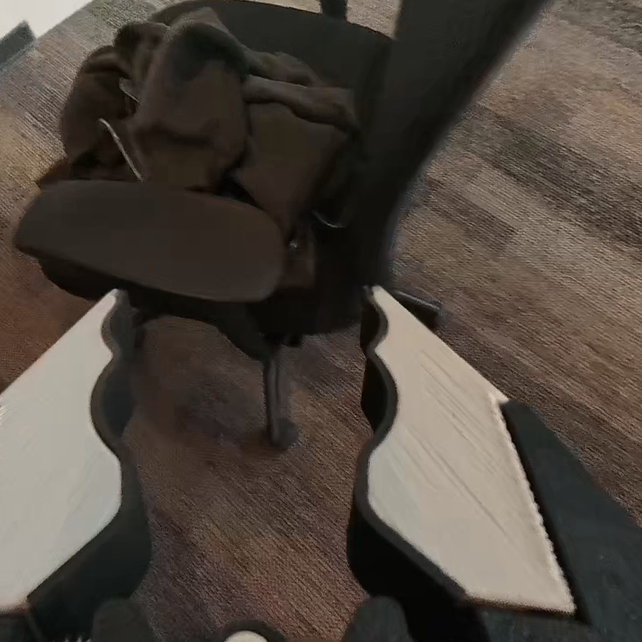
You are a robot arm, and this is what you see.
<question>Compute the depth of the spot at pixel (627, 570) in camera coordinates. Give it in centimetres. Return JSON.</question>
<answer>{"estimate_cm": 7.0}</answer>
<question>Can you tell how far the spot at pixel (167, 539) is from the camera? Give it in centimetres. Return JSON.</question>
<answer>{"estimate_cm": 88.7}</answer>
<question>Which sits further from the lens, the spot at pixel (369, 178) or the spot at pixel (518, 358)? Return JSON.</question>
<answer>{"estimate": "spot at pixel (518, 358)"}</answer>
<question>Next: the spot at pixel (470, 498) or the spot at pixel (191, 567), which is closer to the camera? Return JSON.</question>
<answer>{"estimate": "spot at pixel (470, 498)"}</answer>
